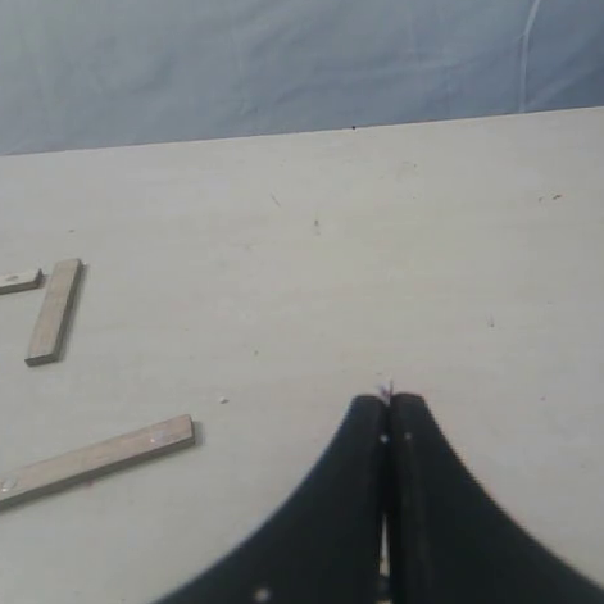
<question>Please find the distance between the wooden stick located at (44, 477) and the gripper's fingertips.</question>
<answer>0.284 meters</answer>
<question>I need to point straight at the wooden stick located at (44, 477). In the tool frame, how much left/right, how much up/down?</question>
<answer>0.177 meters left, then 0.140 meters down</answer>
